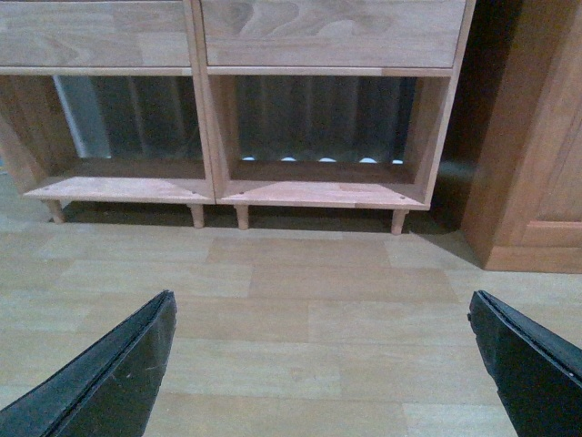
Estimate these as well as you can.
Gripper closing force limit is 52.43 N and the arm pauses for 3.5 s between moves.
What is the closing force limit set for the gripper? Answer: The gripper's closing force limit is 52.43 N.
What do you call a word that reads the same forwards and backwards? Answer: A palindrome
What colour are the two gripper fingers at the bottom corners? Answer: Black
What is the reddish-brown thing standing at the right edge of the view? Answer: It is a piece of wooden furniture that looks like a cabinet.
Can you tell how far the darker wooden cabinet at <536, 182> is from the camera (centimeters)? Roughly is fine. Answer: 82 centimetres
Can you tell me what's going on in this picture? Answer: A gripper with two dark fingers faces an empty stretch of light wood floor, with pale wooden shelving units and a browner wooden cabinet behind it.
